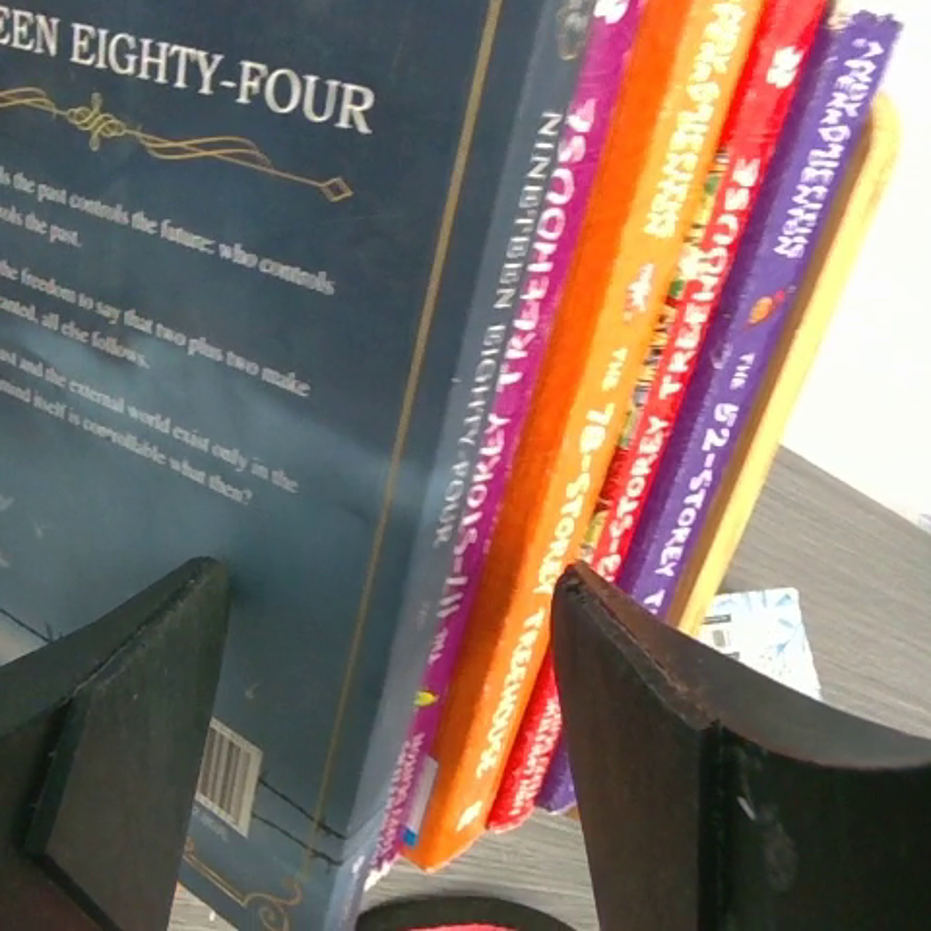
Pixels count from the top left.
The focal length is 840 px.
> To get my fingers lined up with the dark blue book located at [167, 212], which way and how far do I move sideways (centimeters)? Answer in JSON. Count right as positive.
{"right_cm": -3.3}
> Compute the distance along the gripper's forward axis from the finger tips to the dark blue book located at [167, 212]. [centimeters] Answer in JSON.
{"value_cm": 3.2}
